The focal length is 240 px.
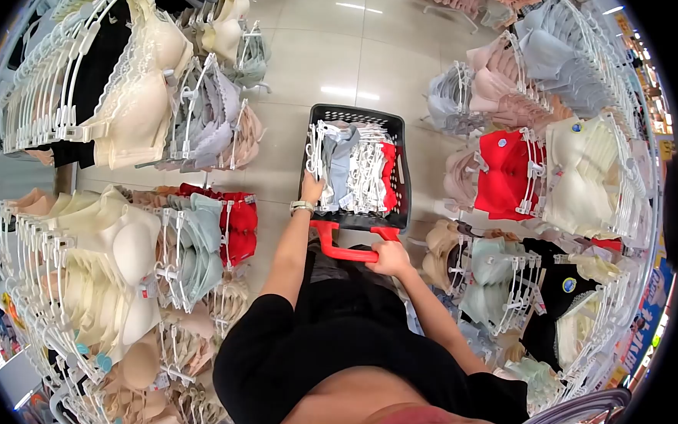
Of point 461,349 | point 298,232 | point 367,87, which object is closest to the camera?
point 461,349

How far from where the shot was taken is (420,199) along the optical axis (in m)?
1.45

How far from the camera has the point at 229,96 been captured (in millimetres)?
529

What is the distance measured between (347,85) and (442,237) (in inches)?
40.87

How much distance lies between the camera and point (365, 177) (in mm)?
899

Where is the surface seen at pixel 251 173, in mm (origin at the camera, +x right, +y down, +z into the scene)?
(-506, -224, 1299)

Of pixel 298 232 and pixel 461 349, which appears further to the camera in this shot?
pixel 298 232

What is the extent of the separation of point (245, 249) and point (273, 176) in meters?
0.53

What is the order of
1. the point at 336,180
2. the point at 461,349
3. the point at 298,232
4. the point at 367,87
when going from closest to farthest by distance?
the point at 461,349, the point at 298,232, the point at 336,180, the point at 367,87

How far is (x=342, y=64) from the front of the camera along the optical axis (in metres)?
1.30

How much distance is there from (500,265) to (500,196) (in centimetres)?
22.2

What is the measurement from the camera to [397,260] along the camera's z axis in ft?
1.75

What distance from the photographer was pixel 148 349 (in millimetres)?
367

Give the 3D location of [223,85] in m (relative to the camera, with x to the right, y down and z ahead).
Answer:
(-0.296, -0.333, 0.500)

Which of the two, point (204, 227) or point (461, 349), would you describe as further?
point (204, 227)

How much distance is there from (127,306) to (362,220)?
804mm

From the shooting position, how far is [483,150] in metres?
0.72

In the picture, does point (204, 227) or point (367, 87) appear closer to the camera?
point (204, 227)

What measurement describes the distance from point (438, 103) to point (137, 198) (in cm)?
125.8

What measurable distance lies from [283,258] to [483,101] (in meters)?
0.87

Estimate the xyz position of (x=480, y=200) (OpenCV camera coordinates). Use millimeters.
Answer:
(516, -40, 744)

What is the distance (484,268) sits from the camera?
67.9cm

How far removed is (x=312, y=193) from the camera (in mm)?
641
